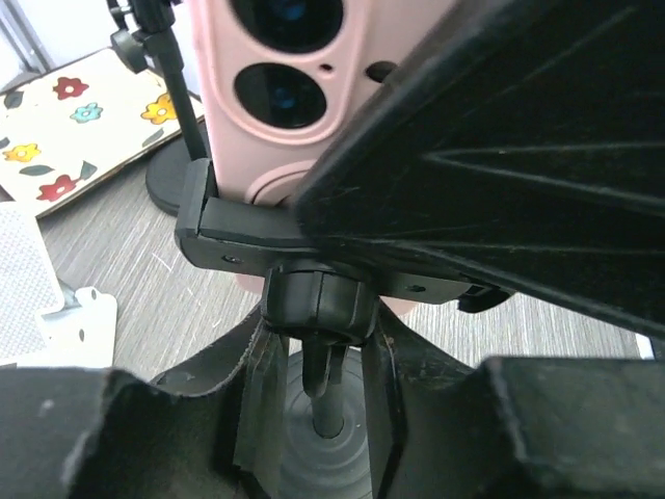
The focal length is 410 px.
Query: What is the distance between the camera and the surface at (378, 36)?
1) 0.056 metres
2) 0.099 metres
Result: 1) 0.056 metres
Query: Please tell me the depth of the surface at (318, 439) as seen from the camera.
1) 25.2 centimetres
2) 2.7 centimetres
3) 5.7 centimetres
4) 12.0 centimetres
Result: 1) 25.2 centimetres
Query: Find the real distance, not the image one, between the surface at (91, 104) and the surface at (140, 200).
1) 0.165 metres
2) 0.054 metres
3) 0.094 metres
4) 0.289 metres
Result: 1) 0.165 metres
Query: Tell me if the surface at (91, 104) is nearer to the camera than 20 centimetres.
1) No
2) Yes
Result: 1) No
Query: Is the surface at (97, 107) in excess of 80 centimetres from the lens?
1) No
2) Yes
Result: 1) No
